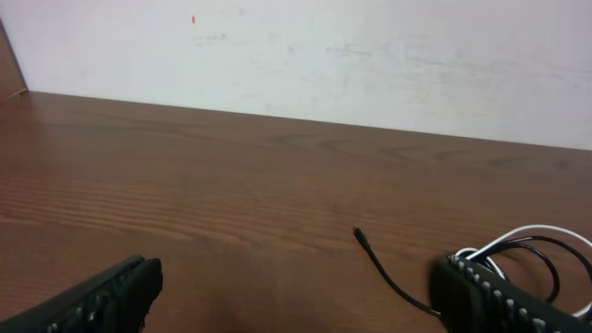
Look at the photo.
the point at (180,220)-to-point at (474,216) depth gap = 6.1 cm
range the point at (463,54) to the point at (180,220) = 52.6 cm
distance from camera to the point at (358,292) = 28.0 cm
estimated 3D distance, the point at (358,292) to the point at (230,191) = 19.7 cm
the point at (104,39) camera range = 52.0 cm
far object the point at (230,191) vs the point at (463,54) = The point at (463,54)
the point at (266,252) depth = 30.9 cm
